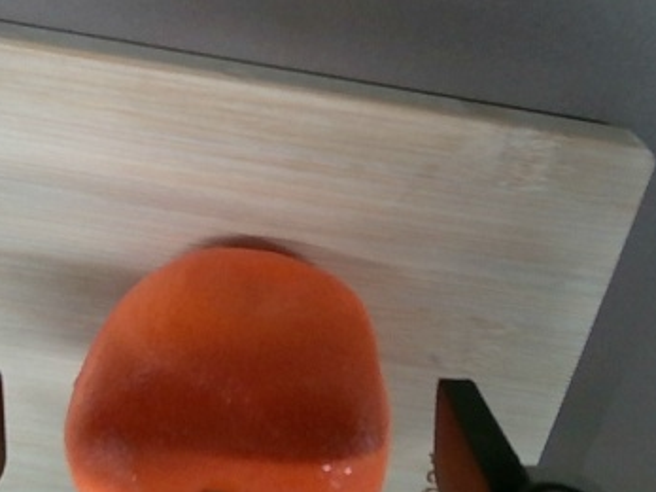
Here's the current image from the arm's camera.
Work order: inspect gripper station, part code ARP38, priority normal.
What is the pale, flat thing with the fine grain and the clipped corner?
It looks like a light wooden board, perhaps a cutting board.
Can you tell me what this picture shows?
A rounded, reddish-orange object sits on a pale wooden board over a grey surface, with part of a dark and orange-brown item at the lower edge.
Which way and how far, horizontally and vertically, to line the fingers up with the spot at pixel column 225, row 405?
2 mm to the right; 12 mm up.
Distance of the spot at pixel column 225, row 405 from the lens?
About 144 mm.
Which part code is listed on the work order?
The part code listed is ARP38.
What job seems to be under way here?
The gripper may be about to handle something on the board, but the photo doesn't make the task clear.
